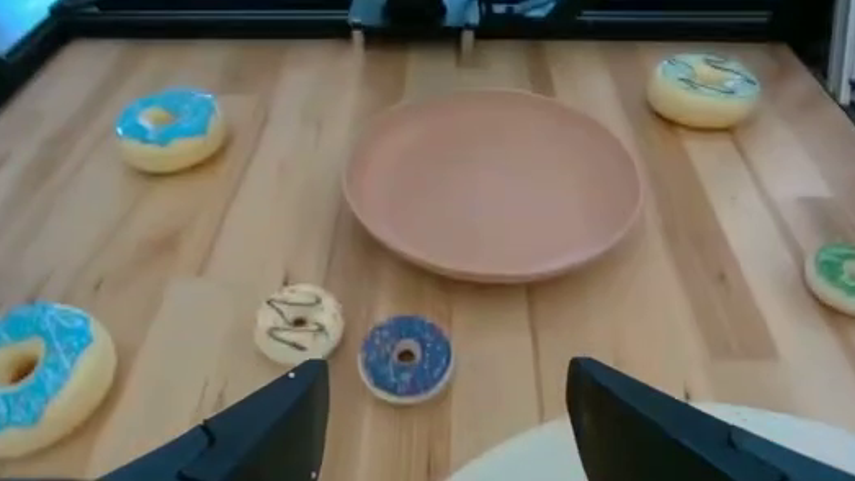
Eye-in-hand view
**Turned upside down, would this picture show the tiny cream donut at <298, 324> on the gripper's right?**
yes

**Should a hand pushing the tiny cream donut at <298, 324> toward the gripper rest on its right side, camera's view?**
no

